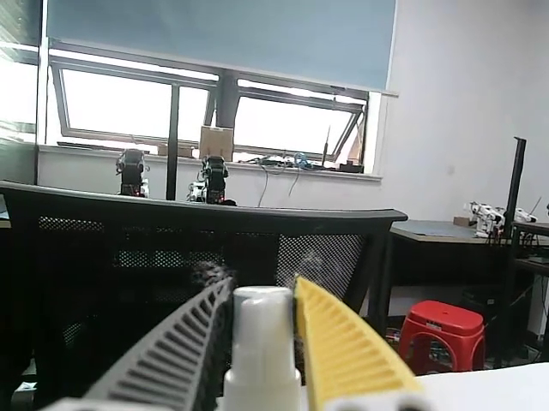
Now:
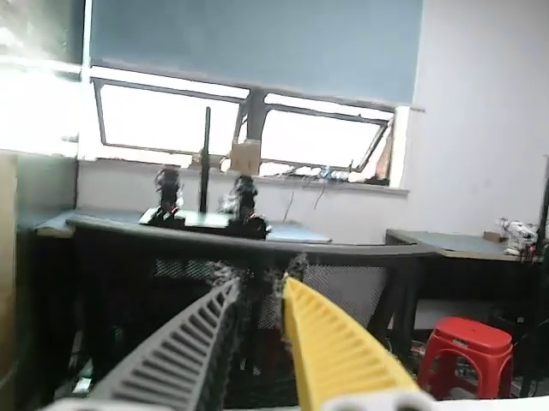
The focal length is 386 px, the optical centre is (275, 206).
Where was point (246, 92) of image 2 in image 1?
[216, 77]
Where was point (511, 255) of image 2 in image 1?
[481, 238]
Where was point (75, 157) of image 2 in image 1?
[35, 142]
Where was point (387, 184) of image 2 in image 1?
[361, 171]
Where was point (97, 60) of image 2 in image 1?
[56, 41]
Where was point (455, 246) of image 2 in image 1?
[427, 231]
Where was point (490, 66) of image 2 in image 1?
[459, 53]
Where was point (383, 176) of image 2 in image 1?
[356, 163]
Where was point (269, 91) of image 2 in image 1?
[241, 76]
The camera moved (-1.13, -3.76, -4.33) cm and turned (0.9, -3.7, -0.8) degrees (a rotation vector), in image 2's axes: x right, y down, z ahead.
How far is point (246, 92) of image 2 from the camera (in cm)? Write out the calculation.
Same point in image 1: (216, 77)
Lens distortion: small
Without the rotation = (216, 77) rotated by (-0.9, 3.7, 0.8) degrees = (243, 84)
Parallax in y = 84 - 92 = -8 px, too small to triangulate
Depth by eye ~ 232.1 cm
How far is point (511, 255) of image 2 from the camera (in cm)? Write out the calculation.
Same point in image 1: (481, 238)
Lens distortion: small
Without the rotation = (481, 238) rotated by (-0.9, 3.7, 0.8) degrees = (514, 249)
Parallax in y = 249 - 255 = -6 px, too small to triangulate
Depth by eye ~ 204.4 cm
